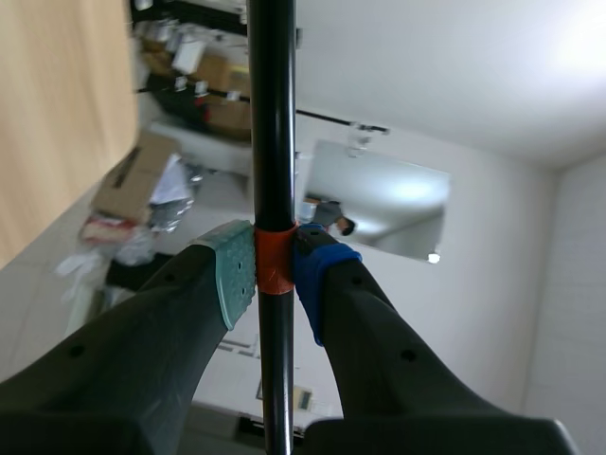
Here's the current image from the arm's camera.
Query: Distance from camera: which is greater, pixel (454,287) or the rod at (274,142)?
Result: pixel (454,287)
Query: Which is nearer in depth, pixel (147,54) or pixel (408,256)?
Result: pixel (147,54)
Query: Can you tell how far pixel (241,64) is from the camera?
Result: 2.14 metres
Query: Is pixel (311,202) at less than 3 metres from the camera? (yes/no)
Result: yes
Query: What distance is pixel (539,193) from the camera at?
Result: 2.39 metres
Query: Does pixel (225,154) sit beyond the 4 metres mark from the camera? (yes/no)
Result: no
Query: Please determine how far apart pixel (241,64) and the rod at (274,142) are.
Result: 2.28 metres
